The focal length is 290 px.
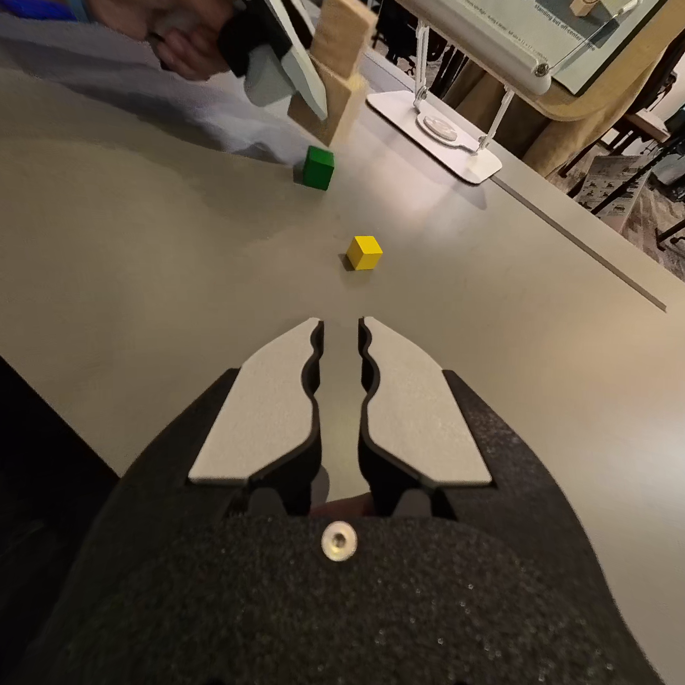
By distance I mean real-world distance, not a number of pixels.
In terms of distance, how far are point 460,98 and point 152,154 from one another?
1.705 m

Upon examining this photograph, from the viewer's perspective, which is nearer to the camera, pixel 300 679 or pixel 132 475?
pixel 300 679

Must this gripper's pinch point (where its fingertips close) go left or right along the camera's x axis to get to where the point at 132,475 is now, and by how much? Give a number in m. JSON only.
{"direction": "left", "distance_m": 0.045}

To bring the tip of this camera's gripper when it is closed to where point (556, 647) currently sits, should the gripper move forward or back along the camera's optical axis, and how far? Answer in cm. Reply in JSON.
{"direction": "back", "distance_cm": 10.4}

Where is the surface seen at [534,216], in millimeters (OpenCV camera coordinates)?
(301, -198, 450)

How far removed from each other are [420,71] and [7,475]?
0.642m

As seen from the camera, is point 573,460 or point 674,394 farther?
point 674,394

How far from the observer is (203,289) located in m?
0.192

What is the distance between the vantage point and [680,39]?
3.826 ft

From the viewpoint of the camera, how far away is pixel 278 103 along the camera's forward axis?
349mm

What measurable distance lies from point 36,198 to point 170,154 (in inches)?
4.08

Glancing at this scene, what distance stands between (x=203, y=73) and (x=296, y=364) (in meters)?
0.315

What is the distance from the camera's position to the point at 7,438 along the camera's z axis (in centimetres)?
14.2

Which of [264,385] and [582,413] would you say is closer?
[264,385]

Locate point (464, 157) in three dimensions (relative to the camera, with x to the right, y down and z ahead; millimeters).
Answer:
(196, -297, 461)

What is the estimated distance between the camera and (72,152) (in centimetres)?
21.0

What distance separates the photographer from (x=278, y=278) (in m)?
0.218

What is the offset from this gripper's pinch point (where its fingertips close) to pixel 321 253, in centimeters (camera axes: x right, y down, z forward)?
(-1.7, -6.6, 10.3)

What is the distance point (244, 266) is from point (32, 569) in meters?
0.215

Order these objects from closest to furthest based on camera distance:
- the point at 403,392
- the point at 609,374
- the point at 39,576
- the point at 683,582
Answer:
the point at 403,392 < the point at 39,576 < the point at 683,582 < the point at 609,374

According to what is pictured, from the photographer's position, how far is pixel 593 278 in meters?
0.407

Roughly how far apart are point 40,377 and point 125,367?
0.034 m

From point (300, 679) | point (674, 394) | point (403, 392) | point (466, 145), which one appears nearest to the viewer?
point (300, 679)

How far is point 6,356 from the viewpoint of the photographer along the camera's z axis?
0.452 feet

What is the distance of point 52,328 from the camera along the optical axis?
0.493 ft

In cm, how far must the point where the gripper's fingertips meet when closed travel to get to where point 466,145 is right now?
50.5

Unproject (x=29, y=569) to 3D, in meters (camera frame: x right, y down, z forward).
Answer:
(-0.174, 0.126, 0.160)
